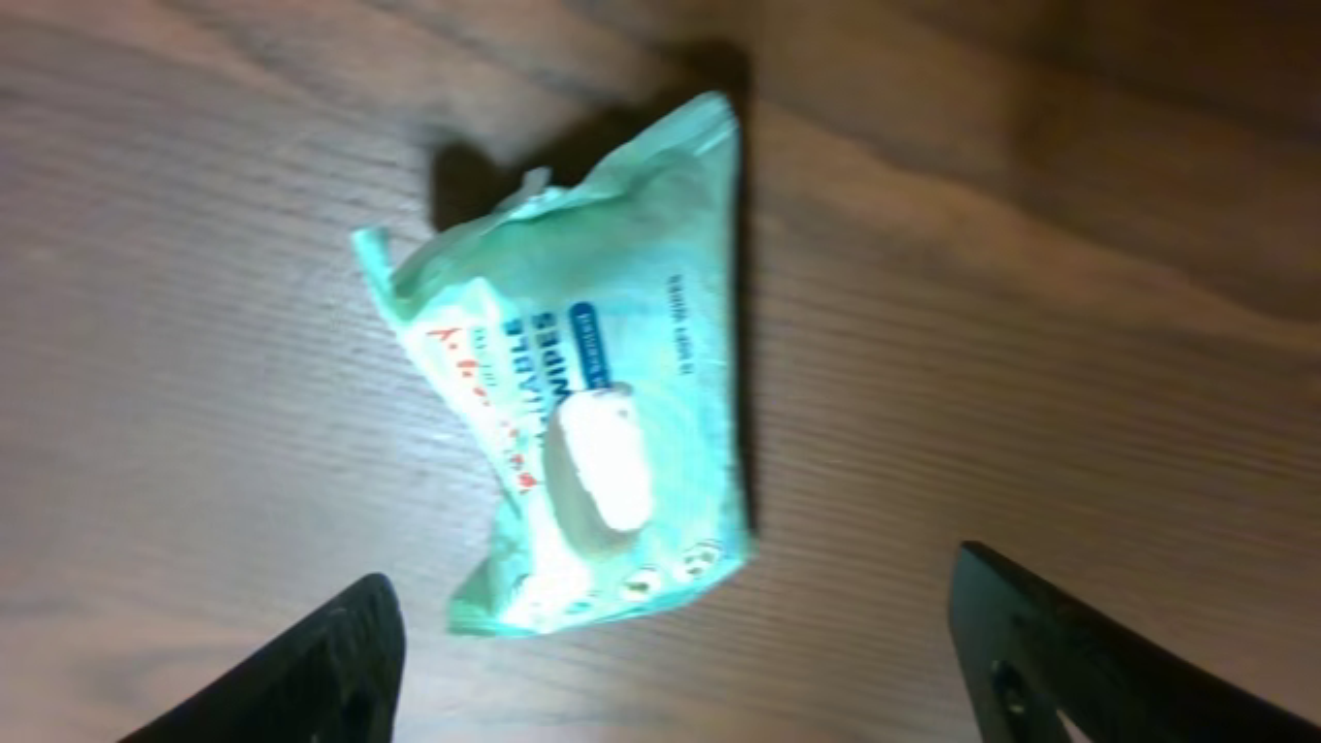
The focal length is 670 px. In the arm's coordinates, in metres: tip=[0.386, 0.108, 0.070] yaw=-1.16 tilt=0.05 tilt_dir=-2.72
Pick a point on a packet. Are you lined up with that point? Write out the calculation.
Packet: pixel (558, 310)
Spot straight below the gripper: (655, 431)
Offset right in the image ~ -0.018 m
Offset up in the image ~ 0.029 m
Image right, in the arm's axes = (cos(yaw), sin(yaw)) = (cos(-1.16), sin(-1.16)) = (0.399, -0.917)
Image up, in the arm's axes = (-sin(yaw), cos(yaw)) = (0.917, 0.399)
Move = offset right * image right + offset up * image up = -0.018 * (0.399, -0.917) + 0.029 * (0.917, 0.399) = (0.019, 0.028) m
Target = tip + move = (0.386, 0.108) + (0.019, 0.028) = (0.405, 0.136) m
Length of the move = sqrt(0.019**2 + 0.028**2) = 0.034 m
Lined up (within 0.02 m)? 0.034 >= 0.02, so no
